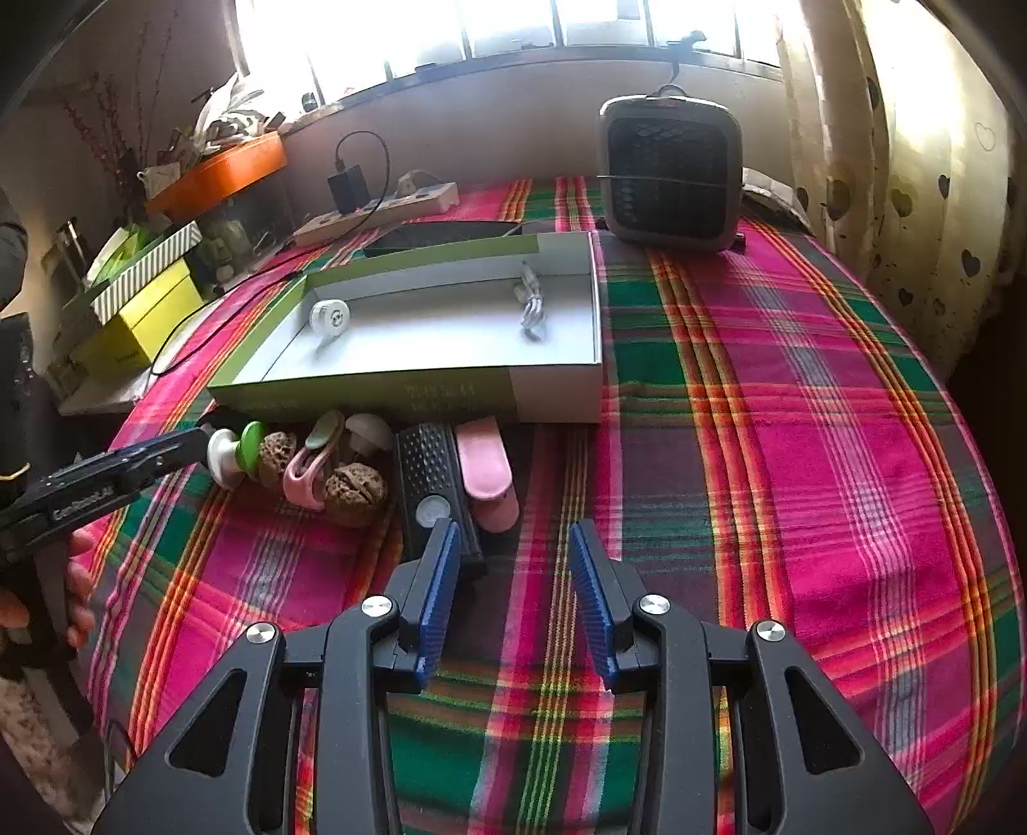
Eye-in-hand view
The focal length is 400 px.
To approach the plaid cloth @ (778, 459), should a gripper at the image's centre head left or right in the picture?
Right.
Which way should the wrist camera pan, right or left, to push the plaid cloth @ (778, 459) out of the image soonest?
Left.
